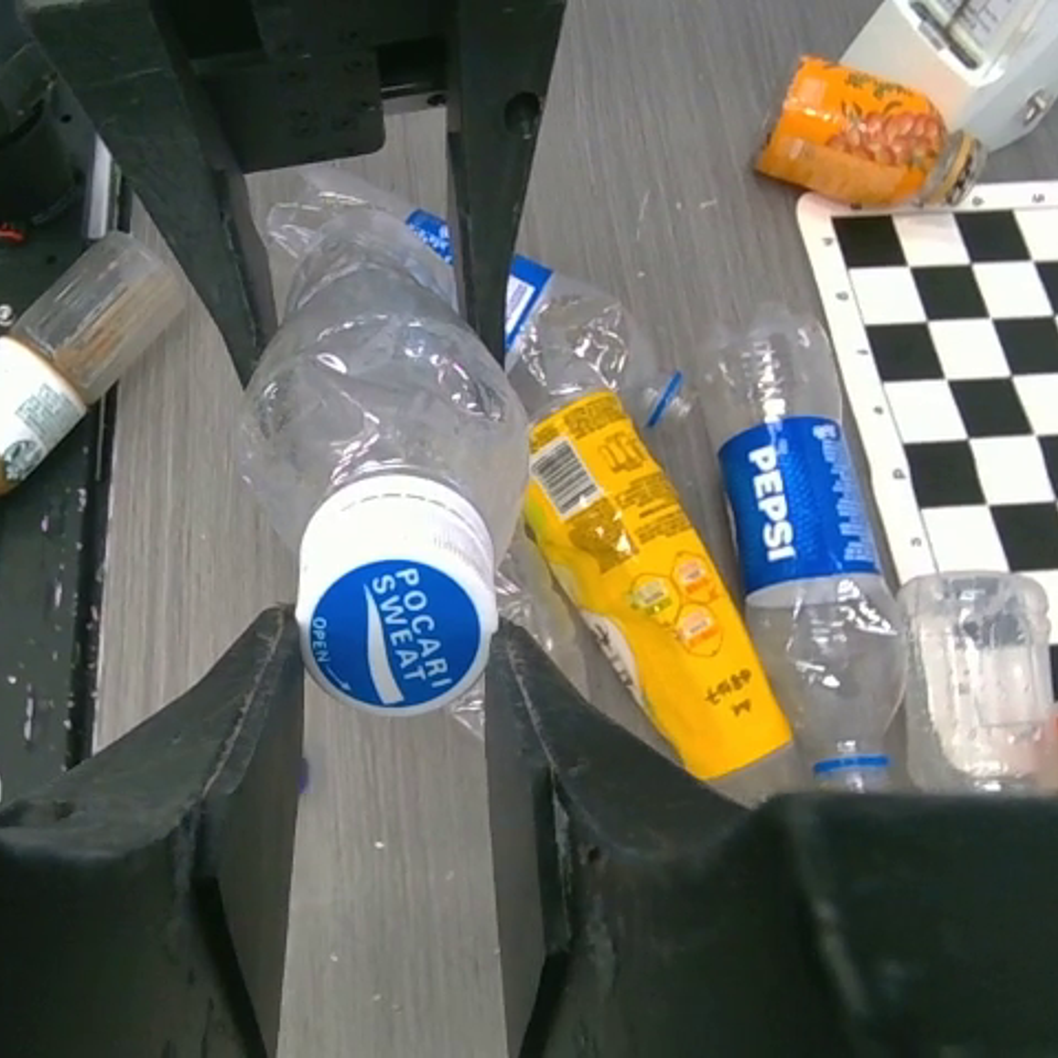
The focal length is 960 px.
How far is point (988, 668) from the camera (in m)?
0.393
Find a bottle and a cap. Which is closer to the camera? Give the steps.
Bottle: at (9, 408), depth ≈ 43.7 cm
Cap: at (400, 618), depth ≈ 13.6 cm
Depths: 13.6 < 43.7
Closer to the camera: cap
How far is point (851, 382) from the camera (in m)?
0.508
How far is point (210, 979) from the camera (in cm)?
8.9
